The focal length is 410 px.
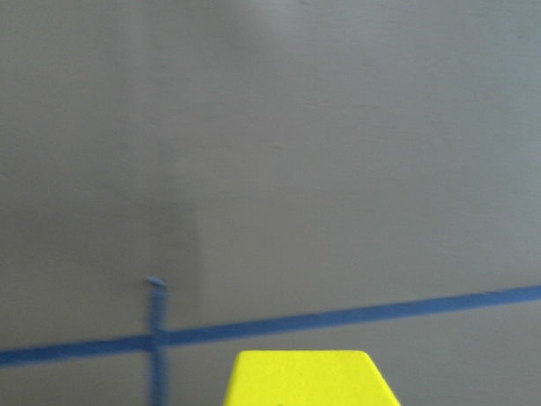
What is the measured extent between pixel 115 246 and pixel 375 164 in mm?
166

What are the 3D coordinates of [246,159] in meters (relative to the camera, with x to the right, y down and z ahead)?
(-0.015, -0.026, 0.251)

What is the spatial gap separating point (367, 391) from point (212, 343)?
0.473ft

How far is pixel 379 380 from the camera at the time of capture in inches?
4.82

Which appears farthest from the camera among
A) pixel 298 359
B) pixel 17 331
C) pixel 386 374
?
pixel 386 374

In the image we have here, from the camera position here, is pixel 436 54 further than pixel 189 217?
Yes

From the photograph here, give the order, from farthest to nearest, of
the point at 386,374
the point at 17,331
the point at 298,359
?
1. the point at 386,374
2. the point at 17,331
3. the point at 298,359

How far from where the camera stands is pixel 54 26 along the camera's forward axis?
9.36 inches

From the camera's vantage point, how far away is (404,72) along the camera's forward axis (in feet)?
0.879

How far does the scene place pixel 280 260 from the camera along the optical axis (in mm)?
251

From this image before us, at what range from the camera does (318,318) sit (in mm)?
253

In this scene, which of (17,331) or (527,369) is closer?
(17,331)

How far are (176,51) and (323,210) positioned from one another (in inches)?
5.14

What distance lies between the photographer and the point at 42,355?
0.230 m

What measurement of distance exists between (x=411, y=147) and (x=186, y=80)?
147mm

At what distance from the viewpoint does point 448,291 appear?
0.266 meters

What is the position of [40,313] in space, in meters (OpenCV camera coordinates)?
(-0.129, 0.062, 0.231)

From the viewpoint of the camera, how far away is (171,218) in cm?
24.3

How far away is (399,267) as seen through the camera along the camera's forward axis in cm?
26.2

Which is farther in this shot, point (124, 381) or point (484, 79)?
point (484, 79)

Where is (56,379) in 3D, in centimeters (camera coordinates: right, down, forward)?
(-12.1, 9.9, 23.1)

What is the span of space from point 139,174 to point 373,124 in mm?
148

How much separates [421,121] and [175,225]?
170mm
